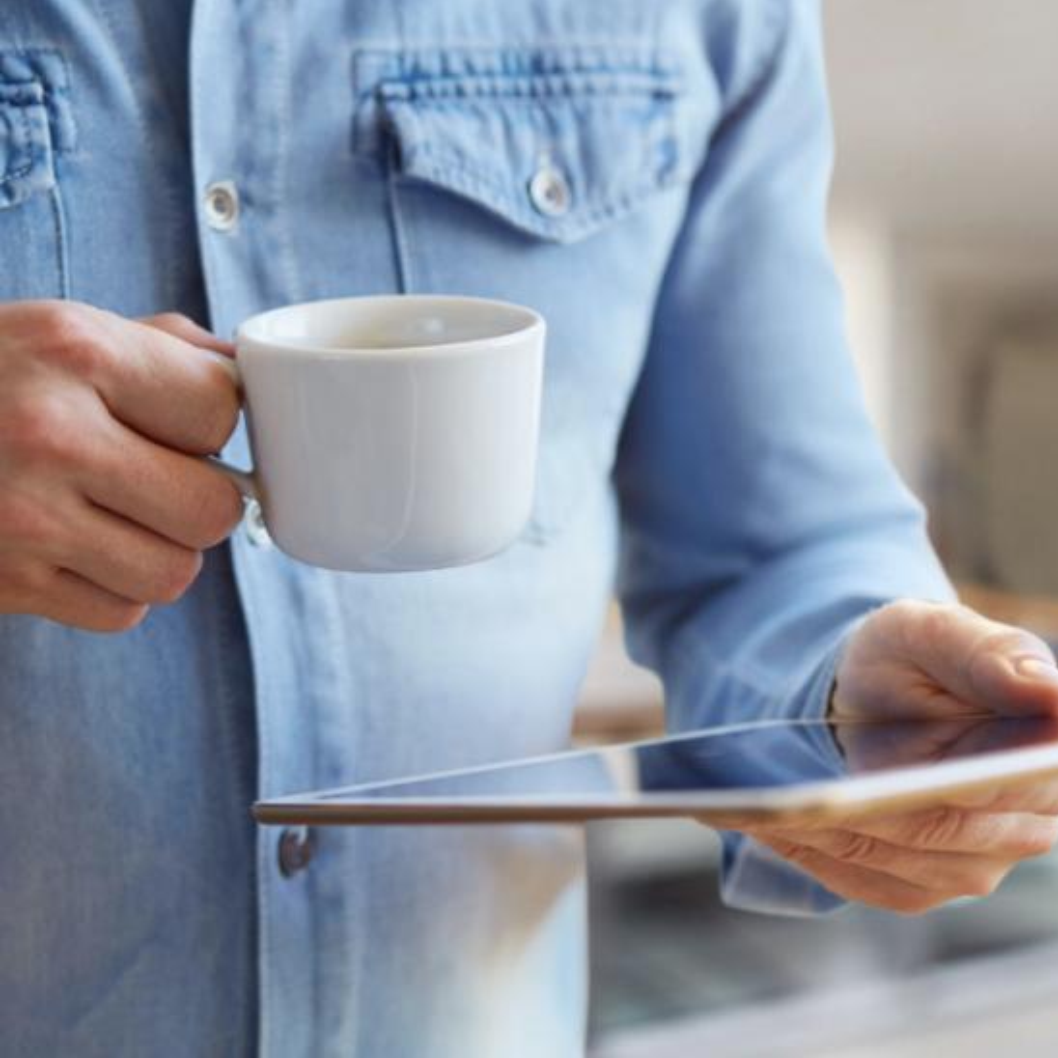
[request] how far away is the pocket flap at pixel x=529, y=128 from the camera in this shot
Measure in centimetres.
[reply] 100.8 cm.
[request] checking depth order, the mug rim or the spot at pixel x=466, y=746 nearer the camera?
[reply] The mug rim.
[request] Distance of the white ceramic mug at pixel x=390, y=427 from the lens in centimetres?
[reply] 80.1 cm.
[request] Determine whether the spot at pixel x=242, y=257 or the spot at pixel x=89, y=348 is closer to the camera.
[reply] The spot at pixel x=89, y=348.
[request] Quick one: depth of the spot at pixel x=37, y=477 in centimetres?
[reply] 79.5 cm.
